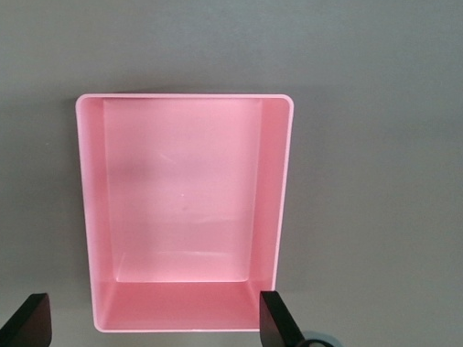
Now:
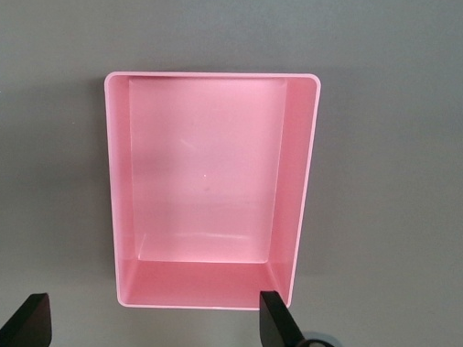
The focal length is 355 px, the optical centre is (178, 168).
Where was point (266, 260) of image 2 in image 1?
[246, 278]
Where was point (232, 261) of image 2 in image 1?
[213, 280]
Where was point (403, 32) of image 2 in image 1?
[372, 52]
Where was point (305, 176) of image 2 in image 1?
[281, 195]
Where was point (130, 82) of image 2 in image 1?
[104, 103]
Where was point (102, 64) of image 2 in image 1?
[75, 84]
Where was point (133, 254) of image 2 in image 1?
[110, 275]
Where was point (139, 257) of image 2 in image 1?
[117, 279]
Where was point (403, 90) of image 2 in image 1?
[375, 107]
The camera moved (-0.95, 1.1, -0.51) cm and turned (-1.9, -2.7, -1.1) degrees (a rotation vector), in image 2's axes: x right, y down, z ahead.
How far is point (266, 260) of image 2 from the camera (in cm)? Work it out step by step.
In image 1: (246, 278)
Lens distortion: small
Corrected for the turn = (246, 278) rotated by (1.9, 2.7, 1.1) degrees = (261, 268)
Disparity in y = 268 - 260 = 8 px, too small to triangulate
Depth by eye ≈ 58.0 cm
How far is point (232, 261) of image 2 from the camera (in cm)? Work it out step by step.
In image 1: (213, 280)
Lens distortion: small
Corrected for the turn = (213, 280) rotated by (1.9, 2.7, 1.1) degrees = (228, 269)
Disparity in y = 269 - 261 = 8 px, too small to triangulate
Depth by eye ≈ 58.3 cm
